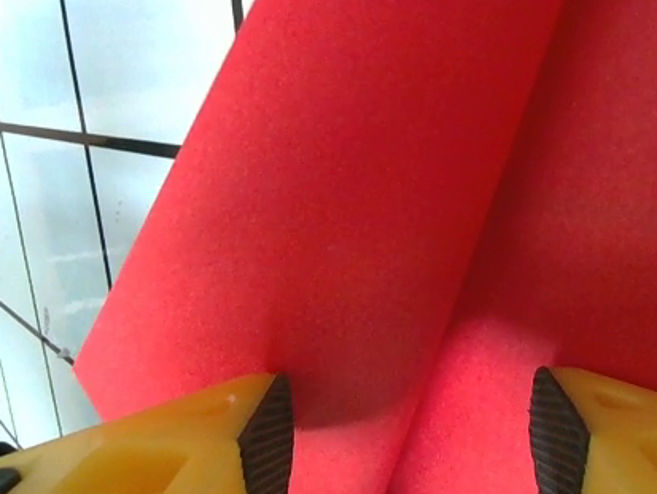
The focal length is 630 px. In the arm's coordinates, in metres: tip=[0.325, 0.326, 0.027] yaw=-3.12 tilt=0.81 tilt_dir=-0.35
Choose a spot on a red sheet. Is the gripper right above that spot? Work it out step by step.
Red sheet: pixel (309, 236)
Going straight down, the gripper lands at: (412, 403)
Error right in the picture ≈ -0.009 m
Error up in the picture ≈ 0.027 m
Picture right, in the arm's axes = (cos(yaw), sin(yaw)) = (cos(-3.12), sin(-3.12)) = (-1.000, -0.022)
Picture up, in the arm's axes = (-sin(yaw), cos(yaw)) = (0.022, -1.000)
Move = error right · picture right + error up · picture up = -0.009 · (-1.000, -0.022) + 0.027 · (0.022, -1.000) = (0.010, -0.027) m
New position = tip + move = (0.325, 0.326) + (0.010, -0.027) = (0.335, 0.299) m
Distance to move = √(0.010² + (-0.027)²) = 0.029 m
Lined up (within 0.02 m)? 0.029 ≥ 0.02, so no
